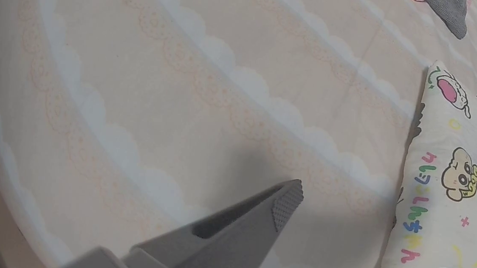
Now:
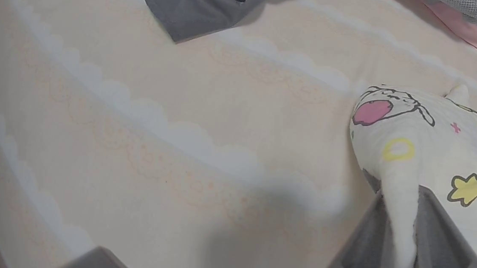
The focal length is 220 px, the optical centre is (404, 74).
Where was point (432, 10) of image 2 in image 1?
out of view
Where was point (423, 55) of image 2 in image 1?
out of view
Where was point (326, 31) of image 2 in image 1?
out of view
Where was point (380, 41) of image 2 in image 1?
out of view
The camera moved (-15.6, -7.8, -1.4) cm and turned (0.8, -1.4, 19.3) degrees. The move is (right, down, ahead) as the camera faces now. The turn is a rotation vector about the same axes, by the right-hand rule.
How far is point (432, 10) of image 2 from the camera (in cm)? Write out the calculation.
Same point in image 1: out of view, so can't triangulate
Estimated depth ≈ 31.3 cm
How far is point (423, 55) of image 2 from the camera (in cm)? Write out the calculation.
Same point in image 1: out of view, so can't triangulate
Estimated depth ≈ 23.1 cm
